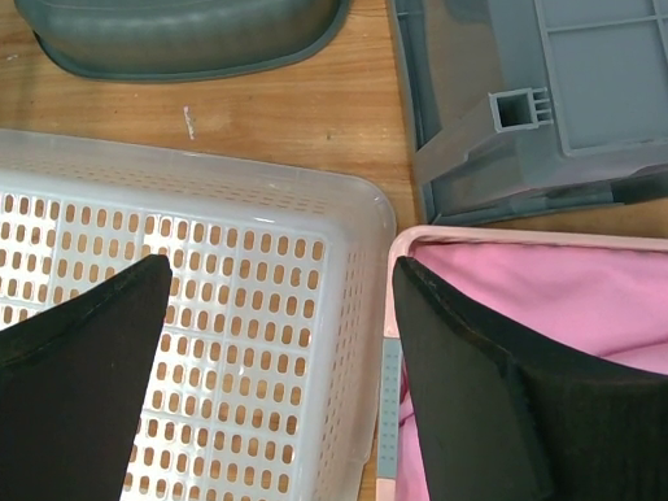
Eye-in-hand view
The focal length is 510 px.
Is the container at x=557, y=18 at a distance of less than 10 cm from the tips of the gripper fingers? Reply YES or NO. NO
